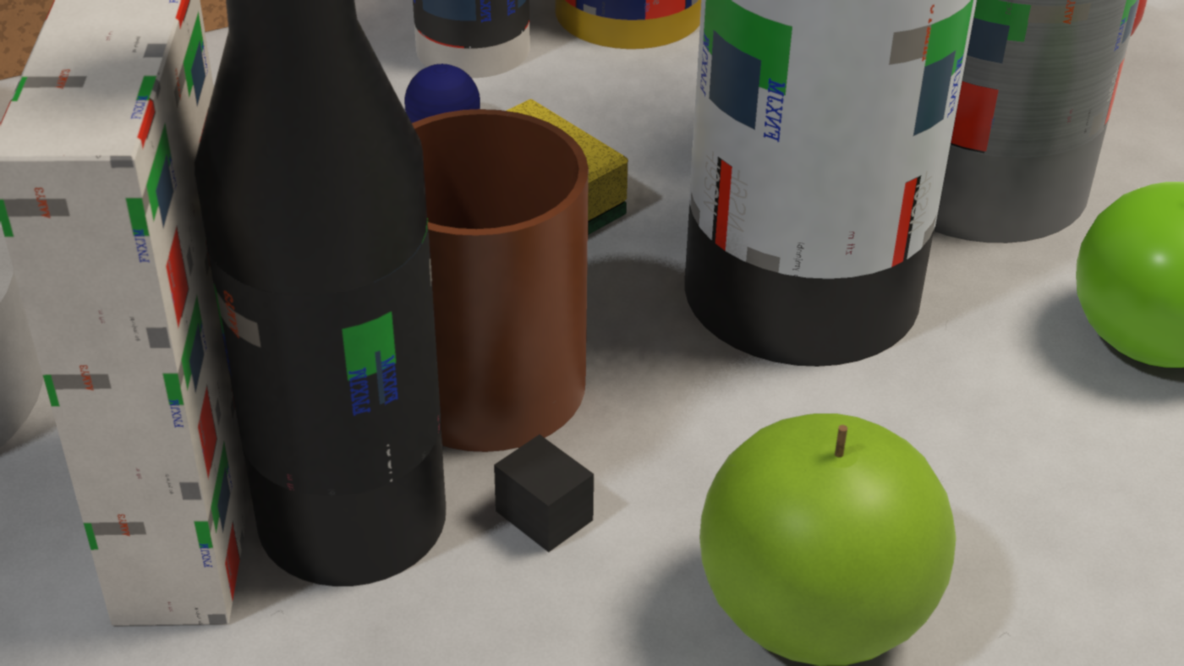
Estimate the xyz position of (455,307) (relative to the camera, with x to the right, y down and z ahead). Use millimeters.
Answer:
(-42, -8, 510)

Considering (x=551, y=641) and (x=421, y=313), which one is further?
(x=551, y=641)

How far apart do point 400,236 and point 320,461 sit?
7.6 centimetres

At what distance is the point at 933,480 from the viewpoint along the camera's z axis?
0.463 metres

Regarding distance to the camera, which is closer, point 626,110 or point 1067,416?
point 1067,416

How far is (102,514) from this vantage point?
460mm

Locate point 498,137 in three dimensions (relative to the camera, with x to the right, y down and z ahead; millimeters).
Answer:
(-31, -65, 546)

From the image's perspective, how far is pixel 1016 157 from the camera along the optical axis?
61.4cm

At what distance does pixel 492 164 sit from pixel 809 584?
190 millimetres

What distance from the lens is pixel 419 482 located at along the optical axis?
49.3 centimetres

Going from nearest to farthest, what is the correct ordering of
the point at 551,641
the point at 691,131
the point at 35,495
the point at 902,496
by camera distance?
the point at 902,496 < the point at 551,641 < the point at 35,495 < the point at 691,131

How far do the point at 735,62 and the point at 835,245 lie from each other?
0.072m

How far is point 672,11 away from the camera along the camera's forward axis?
0.741 metres

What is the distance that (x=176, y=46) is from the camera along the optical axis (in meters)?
0.429

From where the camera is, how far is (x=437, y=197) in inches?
21.93

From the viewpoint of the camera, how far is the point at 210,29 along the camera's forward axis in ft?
2.472

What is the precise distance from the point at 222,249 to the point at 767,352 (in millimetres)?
222
